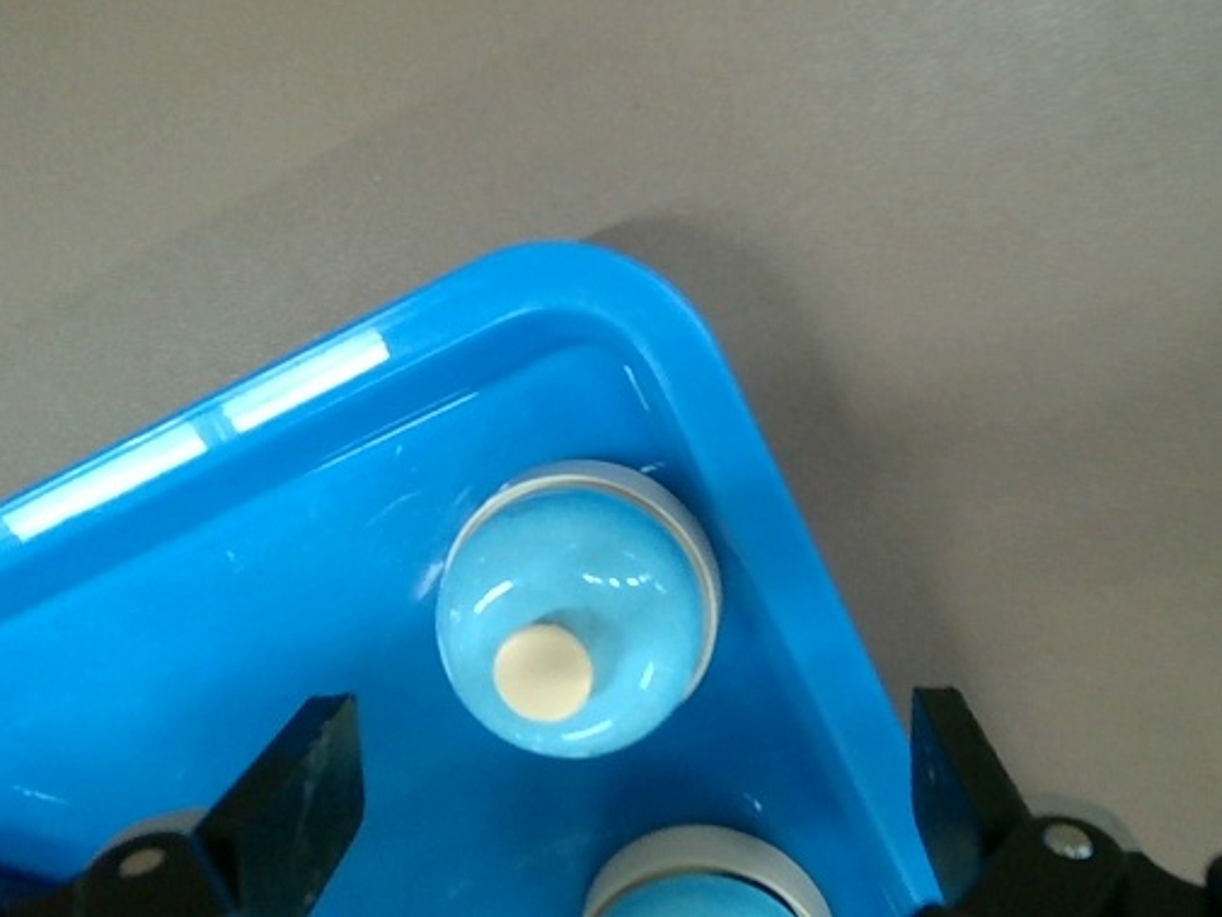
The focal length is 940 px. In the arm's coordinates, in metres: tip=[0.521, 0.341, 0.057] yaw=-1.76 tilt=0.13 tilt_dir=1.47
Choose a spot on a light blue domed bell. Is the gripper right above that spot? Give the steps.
Light blue domed bell: pixel (577, 608)
Spot straight below the gripper: (661, 640)
Gap right in the image ≈ -0.017 m
Gap up in the image ≈ 0.009 m
Image right, in the arm's axes = (cos(yaw), sin(yaw)) = (cos(-1.76), sin(-1.76)) = (-0.188, -0.982)
Image up, in the arm's axes = (-sin(yaw), cos(yaw)) = (0.982, -0.188)
Move = gap right * image right + gap up * image up = -0.017 * (-0.188, -0.982) + 0.009 * (0.982, -0.188) = (0.012, 0.015) m
Target = tip + move = (0.521, 0.341) + (0.012, 0.015) = (0.533, 0.356) m
Length of the move = sqrt(0.012^2 + 0.015^2) = 0.019 m
Lined up (within 0.02 m)? 0.019 < 0.02, so yes
